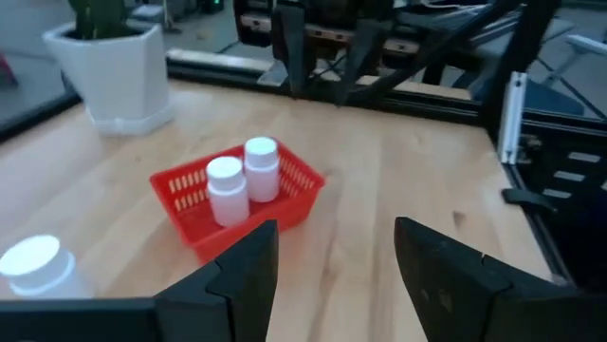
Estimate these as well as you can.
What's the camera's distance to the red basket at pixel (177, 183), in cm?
Approximately 33.6 cm.
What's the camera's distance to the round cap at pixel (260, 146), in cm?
Approximately 34.3 cm.
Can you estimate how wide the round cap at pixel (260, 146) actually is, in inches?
Around 1.4 in, I'd say.
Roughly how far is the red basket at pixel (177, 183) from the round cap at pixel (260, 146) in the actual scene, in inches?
That's roughly 3.9 in.
